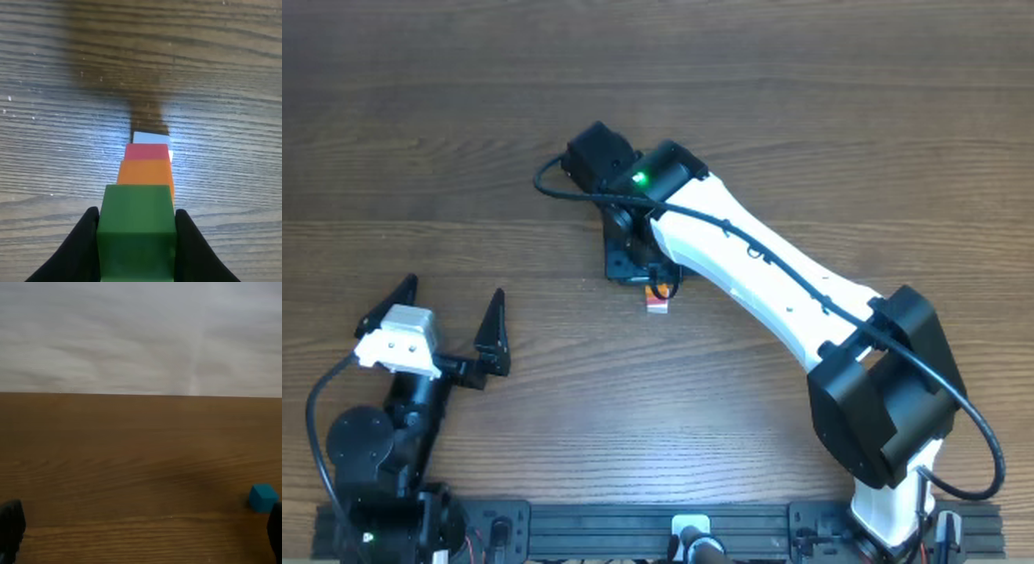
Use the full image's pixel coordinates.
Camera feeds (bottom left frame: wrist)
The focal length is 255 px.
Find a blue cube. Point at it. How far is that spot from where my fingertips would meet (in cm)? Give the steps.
Where the fingertips would meet: at (143, 517), depth ≈ 9.6 cm
Blue cube: at (262, 497), depth ≈ 33.0 cm
Ahead = object depth - fingertip depth = 33.0 - 9.6 = 23.4 cm
Right of the fingertips ≈ 15.6 cm
Down from the fingertips ≈ 6.1 cm
Straight-line distance = √(ahead² + right² + down²) = √(23.4² + 15.6² + 6.1²) = 28.8 cm
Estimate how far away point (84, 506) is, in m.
0.322
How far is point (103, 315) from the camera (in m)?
0.547
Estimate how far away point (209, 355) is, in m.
0.634
